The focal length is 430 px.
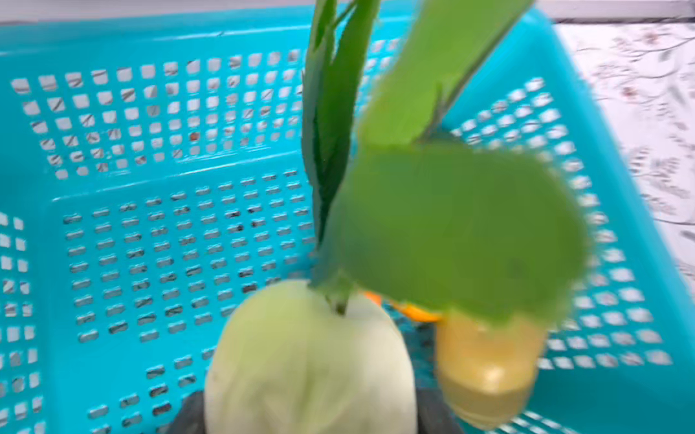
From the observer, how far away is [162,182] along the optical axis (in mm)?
265

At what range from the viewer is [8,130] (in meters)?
0.185

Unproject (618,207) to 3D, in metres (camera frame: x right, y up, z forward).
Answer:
(0.152, 0.006, 0.261)

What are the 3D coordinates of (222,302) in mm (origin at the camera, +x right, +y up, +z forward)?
(-76, -47, 262)

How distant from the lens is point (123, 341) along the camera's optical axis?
0.785 feet

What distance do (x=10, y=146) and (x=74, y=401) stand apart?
126mm

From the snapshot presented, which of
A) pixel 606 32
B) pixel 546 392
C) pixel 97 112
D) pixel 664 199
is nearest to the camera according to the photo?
pixel 97 112

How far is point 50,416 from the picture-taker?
21.6 cm

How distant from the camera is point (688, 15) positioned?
22.04 inches

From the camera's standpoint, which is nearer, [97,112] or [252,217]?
[97,112]

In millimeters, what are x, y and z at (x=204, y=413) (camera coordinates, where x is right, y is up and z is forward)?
(-28, -35, 85)

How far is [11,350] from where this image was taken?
0.644 ft

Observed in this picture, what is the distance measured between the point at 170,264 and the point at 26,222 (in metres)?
0.079

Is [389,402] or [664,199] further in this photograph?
[664,199]

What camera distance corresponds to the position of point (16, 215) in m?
0.217

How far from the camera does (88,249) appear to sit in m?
0.242

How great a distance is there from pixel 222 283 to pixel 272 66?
0.126m

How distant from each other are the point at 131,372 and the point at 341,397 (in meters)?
0.209

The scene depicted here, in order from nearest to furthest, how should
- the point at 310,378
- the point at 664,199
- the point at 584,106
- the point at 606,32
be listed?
the point at 310,378 < the point at 584,106 < the point at 664,199 < the point at 606,32

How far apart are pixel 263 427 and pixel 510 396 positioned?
22.5cm

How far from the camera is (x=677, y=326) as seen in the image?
0.249 m

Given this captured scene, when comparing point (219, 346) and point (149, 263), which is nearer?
point (219, 346)

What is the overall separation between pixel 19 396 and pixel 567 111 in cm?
32.3
